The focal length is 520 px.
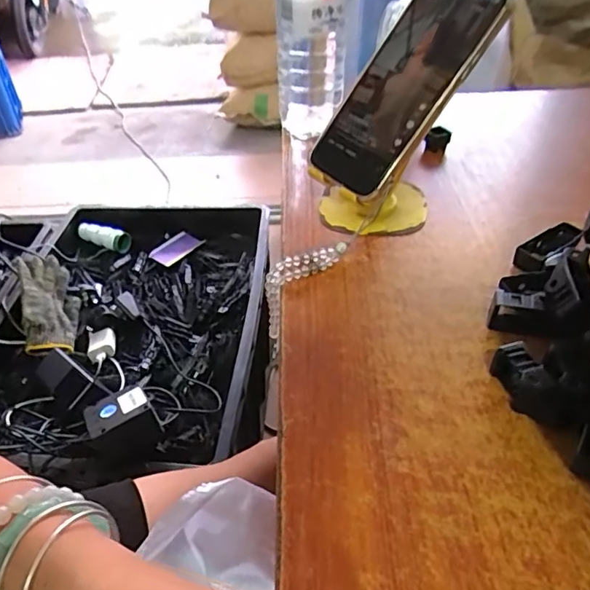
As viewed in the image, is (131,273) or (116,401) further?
(131,273)

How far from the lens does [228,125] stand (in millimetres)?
2057

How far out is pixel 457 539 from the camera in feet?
0.818

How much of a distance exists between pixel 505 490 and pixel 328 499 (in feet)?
0.300

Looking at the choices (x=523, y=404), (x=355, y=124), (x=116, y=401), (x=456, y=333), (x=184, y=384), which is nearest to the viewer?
(x=523, y=404)

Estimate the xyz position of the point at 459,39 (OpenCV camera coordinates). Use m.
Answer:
(0.115, -0.180, 0.389)

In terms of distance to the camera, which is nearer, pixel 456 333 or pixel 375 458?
pixel 375 458

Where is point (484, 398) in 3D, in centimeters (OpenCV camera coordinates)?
(11.2, 6.2, 31.4)

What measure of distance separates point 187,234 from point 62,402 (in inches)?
17.78

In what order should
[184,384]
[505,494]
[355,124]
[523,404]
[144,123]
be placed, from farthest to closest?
[144,123], [184,384], [355,124], [523,404], [505,494]

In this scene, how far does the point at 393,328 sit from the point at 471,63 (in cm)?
19.7

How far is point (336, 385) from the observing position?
1.058 ft

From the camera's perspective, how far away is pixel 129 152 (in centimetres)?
190.3

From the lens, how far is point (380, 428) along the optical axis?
0.975 feet

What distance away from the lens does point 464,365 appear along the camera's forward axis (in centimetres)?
33.5

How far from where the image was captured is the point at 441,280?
39.7 cm

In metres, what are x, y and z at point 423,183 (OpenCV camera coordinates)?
(0.120, -0.104, 0.506)

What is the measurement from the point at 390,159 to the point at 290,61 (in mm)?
204

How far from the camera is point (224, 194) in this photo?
182.8 cm

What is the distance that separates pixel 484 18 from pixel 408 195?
14.5 cm

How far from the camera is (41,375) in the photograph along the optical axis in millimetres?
730

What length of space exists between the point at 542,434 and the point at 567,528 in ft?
0.179

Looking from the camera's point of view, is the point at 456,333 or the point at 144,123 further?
the point at 144,123
